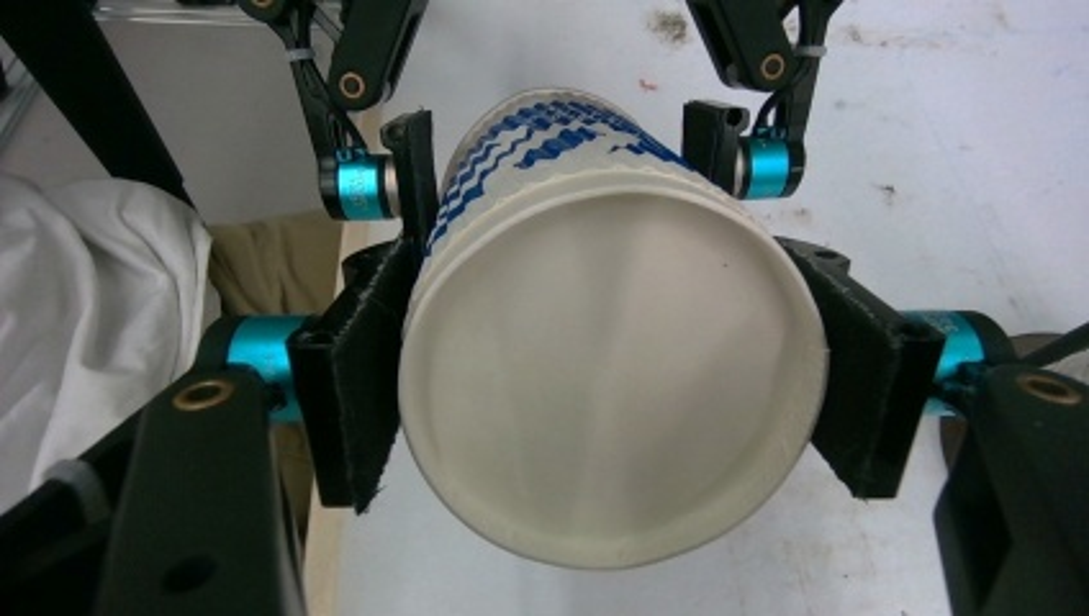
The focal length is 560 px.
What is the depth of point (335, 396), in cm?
7.3
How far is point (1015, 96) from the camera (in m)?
0.314
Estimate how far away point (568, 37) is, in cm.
32.9
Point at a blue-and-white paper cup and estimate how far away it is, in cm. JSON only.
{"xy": [625, 455], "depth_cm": 8.6}
